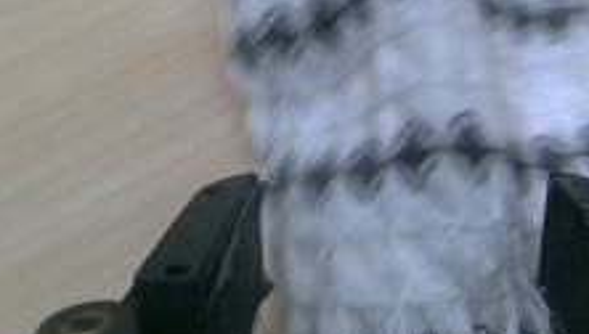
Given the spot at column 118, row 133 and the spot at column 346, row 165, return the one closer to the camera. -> spot at column 346, row 165
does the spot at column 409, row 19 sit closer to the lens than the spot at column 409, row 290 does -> no
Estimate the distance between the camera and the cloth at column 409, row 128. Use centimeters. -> 12.3
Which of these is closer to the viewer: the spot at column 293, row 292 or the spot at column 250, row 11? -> spot at column 293, row 292
